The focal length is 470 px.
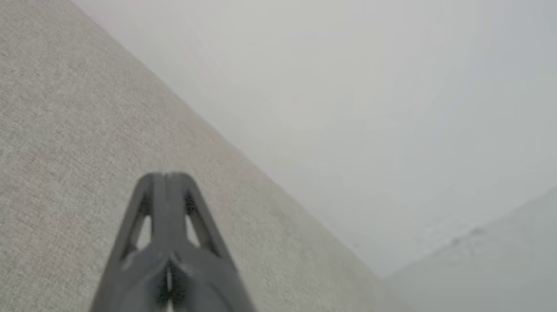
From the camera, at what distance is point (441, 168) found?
827 millimetres

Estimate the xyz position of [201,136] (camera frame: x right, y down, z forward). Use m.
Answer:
(-0.071, -0.019, 0.439)

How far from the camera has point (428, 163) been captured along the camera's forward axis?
2.685 feet

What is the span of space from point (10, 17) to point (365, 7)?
0.461 m

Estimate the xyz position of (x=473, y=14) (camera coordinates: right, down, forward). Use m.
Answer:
(0.250, -0.187, 0.667)

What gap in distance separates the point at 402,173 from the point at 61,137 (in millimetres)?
643

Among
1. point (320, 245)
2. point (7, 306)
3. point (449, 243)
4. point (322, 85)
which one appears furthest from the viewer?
point (449, 243)

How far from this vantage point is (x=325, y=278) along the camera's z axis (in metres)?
0.459

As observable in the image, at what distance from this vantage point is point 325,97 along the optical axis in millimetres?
715

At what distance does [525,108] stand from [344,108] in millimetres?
264

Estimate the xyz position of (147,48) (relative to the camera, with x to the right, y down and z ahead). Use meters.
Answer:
(-0.178, -0.149, 0.622)

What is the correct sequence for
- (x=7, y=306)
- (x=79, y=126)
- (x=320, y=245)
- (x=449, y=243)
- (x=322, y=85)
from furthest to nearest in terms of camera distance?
(x=449, y=243), (x=322, y=85), (x=320, y=245), (x=79, y=126), (x=7, y=306)

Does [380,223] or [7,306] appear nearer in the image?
[7,306]

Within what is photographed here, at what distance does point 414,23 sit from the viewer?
0.663 metres

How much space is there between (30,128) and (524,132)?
75.1 centimetres

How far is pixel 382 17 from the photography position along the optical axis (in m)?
0.650

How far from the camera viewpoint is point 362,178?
0.820m

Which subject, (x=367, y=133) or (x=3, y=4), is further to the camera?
(x=367, y=133)

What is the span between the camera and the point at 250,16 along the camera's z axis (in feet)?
2.037

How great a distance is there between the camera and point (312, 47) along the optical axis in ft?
2.171

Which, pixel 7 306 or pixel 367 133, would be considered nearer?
pixel 7 306

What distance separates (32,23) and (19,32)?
0.089 feet

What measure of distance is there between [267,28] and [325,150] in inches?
9.02
